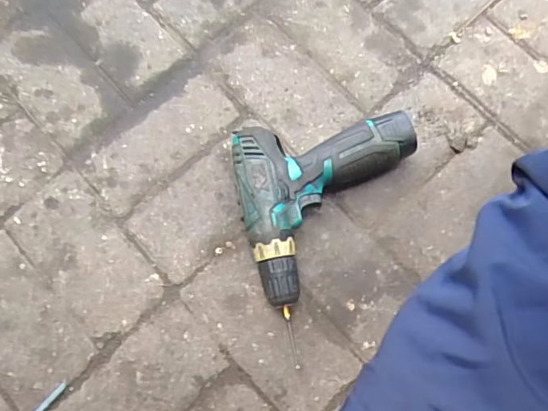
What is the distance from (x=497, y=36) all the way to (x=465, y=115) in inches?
4.71

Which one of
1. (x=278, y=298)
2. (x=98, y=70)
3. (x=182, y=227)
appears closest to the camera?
(x=278, y=298)

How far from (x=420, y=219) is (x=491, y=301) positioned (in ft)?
0.978

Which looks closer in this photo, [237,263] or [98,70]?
[237,263]

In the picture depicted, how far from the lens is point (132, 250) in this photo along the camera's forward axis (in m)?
0.533

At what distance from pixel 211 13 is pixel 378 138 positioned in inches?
10.93

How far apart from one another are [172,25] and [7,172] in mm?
270

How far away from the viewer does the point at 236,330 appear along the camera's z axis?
506mm

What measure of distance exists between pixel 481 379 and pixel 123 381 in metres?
0.384

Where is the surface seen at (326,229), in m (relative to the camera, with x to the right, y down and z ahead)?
(0.058, 0.027, 0.528)

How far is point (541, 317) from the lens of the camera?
23.2 cm

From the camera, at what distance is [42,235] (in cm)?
54.0

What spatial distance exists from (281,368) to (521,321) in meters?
0.305

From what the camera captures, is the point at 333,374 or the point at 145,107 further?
the point at 145,107

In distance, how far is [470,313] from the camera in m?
0.241

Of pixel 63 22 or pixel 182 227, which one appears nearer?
pixel 182 227

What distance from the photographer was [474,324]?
239mm

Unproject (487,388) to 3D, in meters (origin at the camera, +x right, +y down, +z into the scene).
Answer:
(0.103, 0.089, 0.228)

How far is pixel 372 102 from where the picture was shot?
0.569 m

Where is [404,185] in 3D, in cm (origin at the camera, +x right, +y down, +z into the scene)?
(15.0, -2.3, 54.2)

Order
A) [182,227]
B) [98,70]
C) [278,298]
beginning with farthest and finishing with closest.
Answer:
[98,70], [182,227], [278,298]

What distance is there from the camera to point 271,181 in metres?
0.494

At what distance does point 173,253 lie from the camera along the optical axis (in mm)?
529
